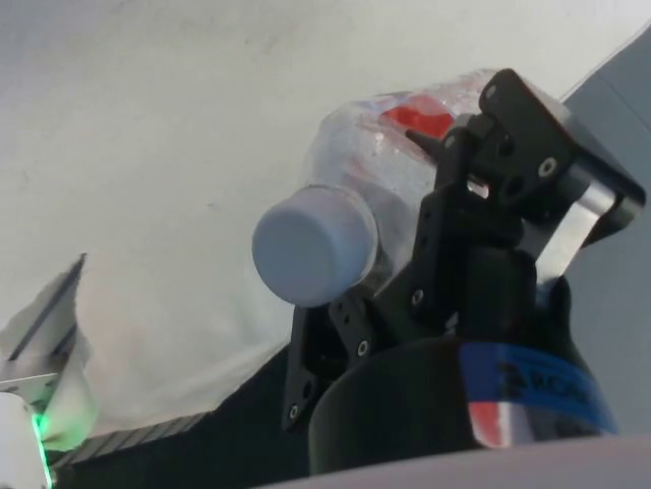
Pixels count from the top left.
Is the camera more than 2000 millimeters away from the point at (279, 466)? (yes/no)
=> no
Estimate the true distance between the point at (341, 62) and the point at (187, 53).
=> 118 millimeters
Compare the depth of the point at (254, 121) and the point at (187, 53). Which is farther?
=> the point at (254, 121)
the depth at the point at (39, 110)?
=> 338 millimeters
I'd like the distance from the camera to the point at (203, 325).
=> 697 millimeters
Check which of the point at (341, 62) and the point at (22, 397) is farther from the camera.
=> the point at (22, 397)
How far is the point at (254, 121) located from the point at (279, 466)?
=> 840 millimeters
